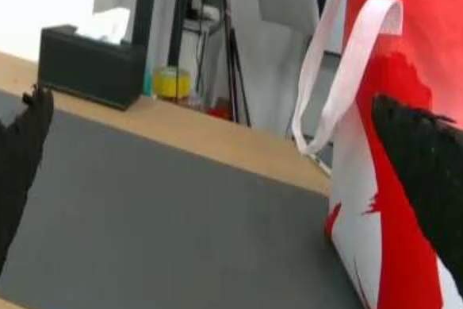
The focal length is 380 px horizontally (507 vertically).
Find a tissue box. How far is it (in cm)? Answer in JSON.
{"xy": [102, 72], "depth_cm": 76.6}
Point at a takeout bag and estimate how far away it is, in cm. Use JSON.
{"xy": [454, 21], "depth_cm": 27.7}
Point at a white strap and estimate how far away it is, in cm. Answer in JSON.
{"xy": [380, 17], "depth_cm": 30.0}
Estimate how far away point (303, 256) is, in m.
0.470
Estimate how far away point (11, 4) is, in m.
0.952
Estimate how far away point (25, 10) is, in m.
0.948
